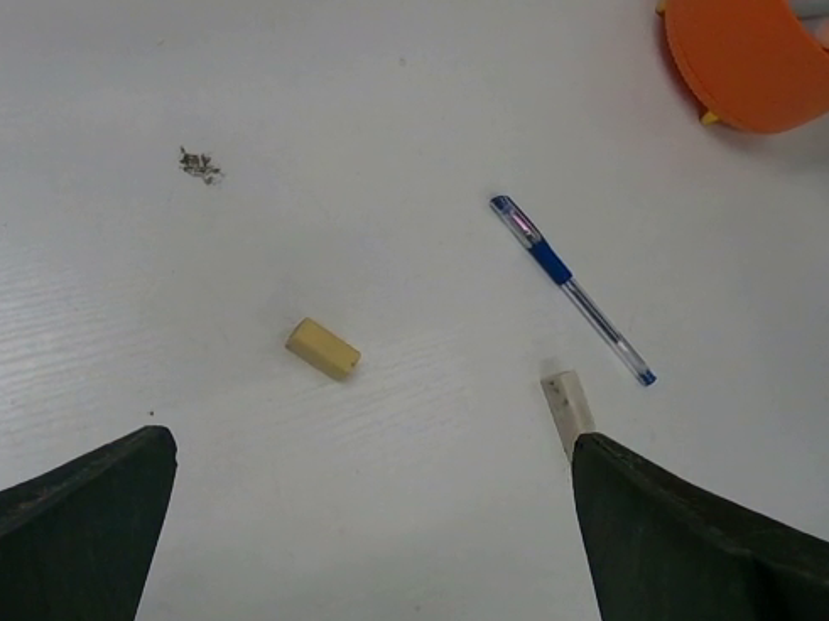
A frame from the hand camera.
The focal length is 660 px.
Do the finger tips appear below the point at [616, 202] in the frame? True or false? True.
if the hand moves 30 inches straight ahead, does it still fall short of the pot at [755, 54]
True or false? false
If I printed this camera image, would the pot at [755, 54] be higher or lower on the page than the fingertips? The pot at [755, 54] is higher in the camera image.
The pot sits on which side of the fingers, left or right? From what I can see, right.
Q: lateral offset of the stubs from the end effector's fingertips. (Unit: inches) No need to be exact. For the stubs: 1 inch left.
